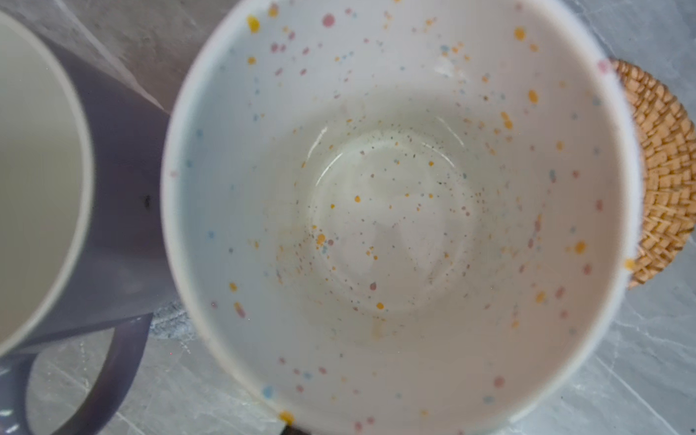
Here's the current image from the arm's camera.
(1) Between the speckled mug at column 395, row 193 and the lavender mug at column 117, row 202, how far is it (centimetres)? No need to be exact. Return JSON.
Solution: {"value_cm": 10}
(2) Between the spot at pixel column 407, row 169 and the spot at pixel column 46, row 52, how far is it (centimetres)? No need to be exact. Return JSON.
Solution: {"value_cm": 12}
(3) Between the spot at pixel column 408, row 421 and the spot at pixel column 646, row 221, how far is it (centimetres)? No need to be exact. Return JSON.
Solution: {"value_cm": 16}
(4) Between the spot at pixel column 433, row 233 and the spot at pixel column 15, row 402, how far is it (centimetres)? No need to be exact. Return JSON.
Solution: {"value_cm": 15}
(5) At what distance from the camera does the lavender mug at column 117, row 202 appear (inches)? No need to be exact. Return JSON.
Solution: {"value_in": 4}
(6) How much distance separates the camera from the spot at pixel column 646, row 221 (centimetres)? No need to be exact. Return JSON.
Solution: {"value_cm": 15}
